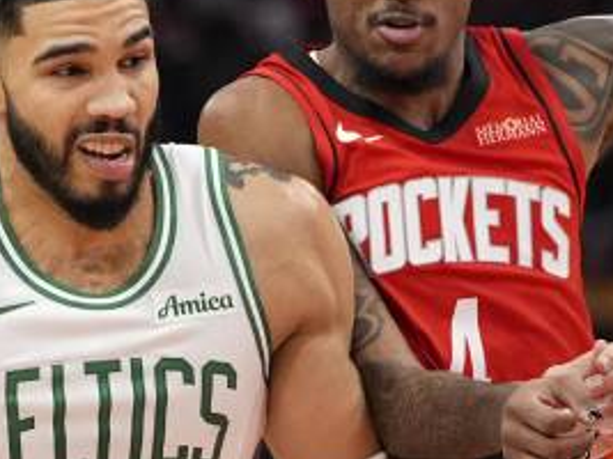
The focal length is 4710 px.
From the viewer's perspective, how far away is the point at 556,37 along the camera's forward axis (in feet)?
31.7

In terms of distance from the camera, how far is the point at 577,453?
307 inches

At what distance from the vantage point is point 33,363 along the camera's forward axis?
7969 millimetres

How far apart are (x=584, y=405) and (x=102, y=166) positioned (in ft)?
3.17

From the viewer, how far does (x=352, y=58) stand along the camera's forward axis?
9.17m

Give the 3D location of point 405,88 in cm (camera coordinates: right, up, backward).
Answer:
(19, 27, -911)

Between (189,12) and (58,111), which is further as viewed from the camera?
(189,12)

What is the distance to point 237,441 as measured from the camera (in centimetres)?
830

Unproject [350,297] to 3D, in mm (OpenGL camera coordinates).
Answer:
(78, -122, -8480)

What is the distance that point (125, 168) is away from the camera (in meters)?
8.04

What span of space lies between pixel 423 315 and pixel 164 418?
36.9 inches

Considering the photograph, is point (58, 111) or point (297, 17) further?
point (297, 17)

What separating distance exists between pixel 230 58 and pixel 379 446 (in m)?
20.3

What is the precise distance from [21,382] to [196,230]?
54 centimetres

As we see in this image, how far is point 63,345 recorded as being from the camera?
26.3 ft

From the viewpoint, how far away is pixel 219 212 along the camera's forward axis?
8398 mm

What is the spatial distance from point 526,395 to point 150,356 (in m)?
0.69

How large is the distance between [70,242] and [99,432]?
0.39m

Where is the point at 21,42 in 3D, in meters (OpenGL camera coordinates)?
(-0.49, 0.32, -8.04)

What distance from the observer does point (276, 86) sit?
9.18 m

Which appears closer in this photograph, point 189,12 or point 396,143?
point 396,143
